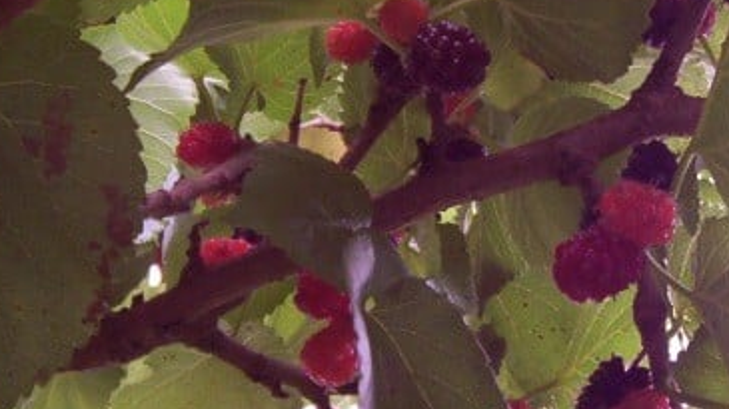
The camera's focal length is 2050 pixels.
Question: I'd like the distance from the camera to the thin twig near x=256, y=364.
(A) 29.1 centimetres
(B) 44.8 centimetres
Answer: (B) 44.8 centimetres

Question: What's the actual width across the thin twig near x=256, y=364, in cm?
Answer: 0.6 centimetres

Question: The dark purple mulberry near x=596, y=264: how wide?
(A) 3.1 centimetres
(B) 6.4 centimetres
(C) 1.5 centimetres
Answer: (C) 1.5 centimetres

